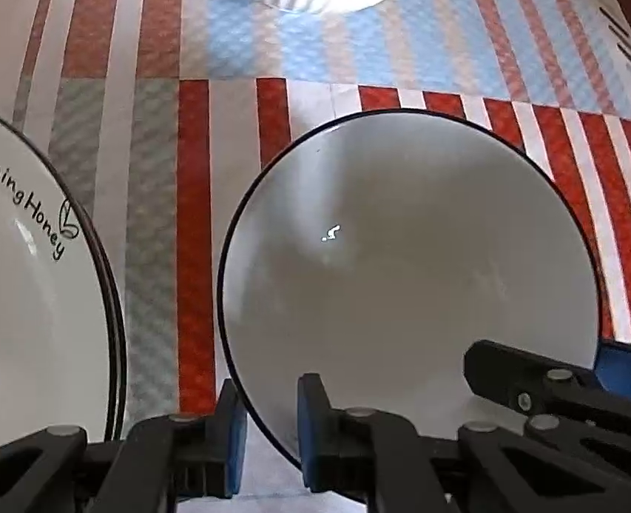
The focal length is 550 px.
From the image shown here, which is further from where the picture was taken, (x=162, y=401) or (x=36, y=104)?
(x=36, y=104)

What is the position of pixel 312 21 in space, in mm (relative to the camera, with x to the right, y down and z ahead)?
(0, -114, 250)

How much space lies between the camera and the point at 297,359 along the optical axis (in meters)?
0.167

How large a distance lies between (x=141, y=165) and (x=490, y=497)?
18.0 centimetres

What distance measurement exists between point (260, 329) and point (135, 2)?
0.582ft

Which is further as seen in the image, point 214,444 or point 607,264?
point 607,264

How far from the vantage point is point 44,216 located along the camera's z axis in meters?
0.156

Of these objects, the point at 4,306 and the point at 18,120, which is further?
the point at 18,120

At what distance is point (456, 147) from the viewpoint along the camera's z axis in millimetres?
170

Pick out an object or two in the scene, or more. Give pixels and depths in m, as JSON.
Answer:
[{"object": "small plate", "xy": [410, 286], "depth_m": 0.187}]

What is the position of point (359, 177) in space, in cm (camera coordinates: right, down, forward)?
(1.4, -2.5, 17.5)

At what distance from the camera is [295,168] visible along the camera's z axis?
0.534 ft

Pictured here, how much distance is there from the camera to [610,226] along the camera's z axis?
0.825 ft

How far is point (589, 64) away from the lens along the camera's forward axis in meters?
0.289

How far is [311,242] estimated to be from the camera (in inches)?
7.05

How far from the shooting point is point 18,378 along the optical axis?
0.157m

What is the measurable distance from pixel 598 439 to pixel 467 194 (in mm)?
100

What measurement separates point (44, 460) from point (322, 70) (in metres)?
0.208
